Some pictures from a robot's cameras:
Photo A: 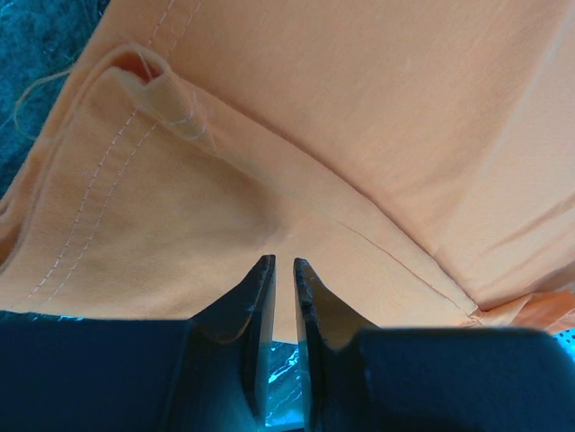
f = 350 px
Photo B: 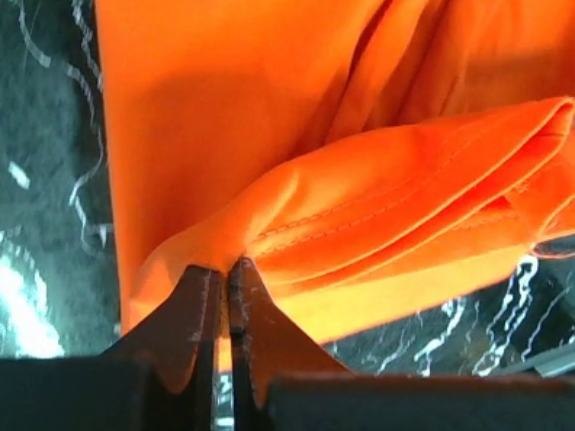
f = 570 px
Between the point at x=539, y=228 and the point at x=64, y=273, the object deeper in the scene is the point at x=64, y=273.
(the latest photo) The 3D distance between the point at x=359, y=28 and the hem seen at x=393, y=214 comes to 0.061 m.
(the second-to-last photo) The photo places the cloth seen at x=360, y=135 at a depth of 0.143 m.
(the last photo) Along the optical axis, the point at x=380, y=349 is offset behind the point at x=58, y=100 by 0.191 m.
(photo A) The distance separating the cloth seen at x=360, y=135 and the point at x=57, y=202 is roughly 0.110 m.
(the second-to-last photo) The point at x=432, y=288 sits 0.258 m from the camera.
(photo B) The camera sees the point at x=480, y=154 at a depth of 0.169 m.
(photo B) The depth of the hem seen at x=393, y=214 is 0.166 m.
